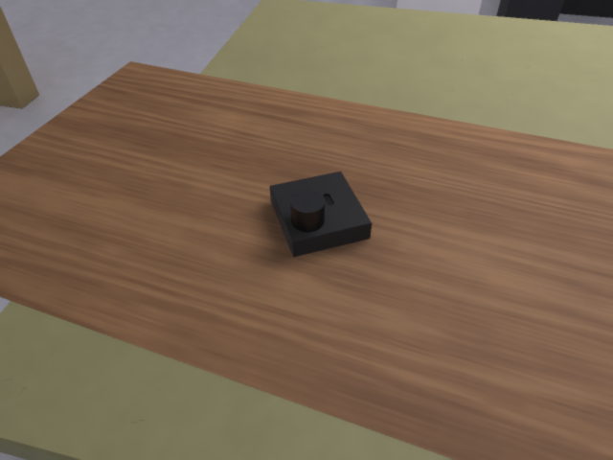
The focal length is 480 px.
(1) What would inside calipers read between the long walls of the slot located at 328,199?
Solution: around 0.007 m
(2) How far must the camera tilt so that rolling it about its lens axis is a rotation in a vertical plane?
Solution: around 45°
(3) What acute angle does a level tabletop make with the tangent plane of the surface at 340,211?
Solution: around 0°
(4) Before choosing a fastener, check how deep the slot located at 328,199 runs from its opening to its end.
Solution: around 0.003 m
